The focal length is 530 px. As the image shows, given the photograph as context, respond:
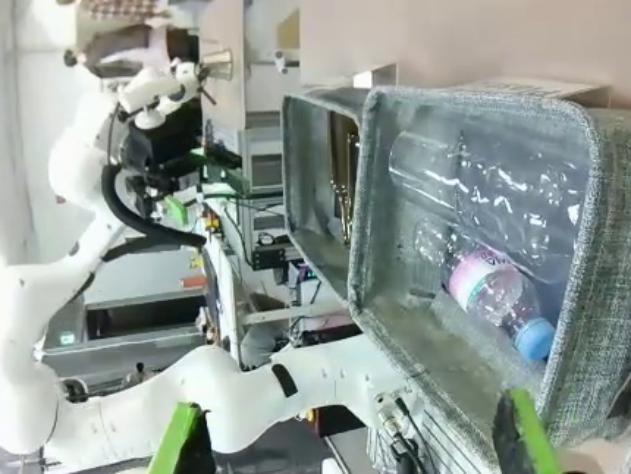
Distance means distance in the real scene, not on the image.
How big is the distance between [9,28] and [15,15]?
0.19 metres

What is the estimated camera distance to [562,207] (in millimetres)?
360

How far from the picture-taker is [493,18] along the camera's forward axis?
0.42 m

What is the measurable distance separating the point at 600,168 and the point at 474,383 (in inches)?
8.66

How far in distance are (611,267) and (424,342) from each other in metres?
0.23

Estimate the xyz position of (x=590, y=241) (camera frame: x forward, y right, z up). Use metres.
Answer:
(0.232, 0.132, -0.001)

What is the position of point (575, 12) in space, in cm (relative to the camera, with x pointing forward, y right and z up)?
(32.7, 18.5, 16.4)

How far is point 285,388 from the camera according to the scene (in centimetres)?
84.4

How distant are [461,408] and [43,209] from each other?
18.219ft

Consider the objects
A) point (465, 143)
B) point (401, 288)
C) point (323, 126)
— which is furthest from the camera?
point (323, 126)

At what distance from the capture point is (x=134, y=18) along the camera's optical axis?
439.0 centimetres

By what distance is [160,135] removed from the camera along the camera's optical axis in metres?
0.66

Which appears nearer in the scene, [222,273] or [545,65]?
[545,65]

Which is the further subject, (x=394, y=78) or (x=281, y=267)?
(x=281, y=267)

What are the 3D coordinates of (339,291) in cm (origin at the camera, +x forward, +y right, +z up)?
(62.5, 2.8, -6.4)

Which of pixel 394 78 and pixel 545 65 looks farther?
pixel 394 78

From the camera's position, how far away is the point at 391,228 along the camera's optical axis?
519 mm

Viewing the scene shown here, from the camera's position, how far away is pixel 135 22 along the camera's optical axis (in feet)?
14.57

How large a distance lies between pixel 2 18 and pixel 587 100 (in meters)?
5.41

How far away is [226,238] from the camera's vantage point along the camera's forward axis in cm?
236.5

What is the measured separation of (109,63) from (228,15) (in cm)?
286.2

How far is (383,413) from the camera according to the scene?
2.957ft

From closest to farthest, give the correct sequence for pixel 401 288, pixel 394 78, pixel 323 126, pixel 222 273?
pixel 401 288
pixel 394 78
pixel 323 126
pixel 222 273
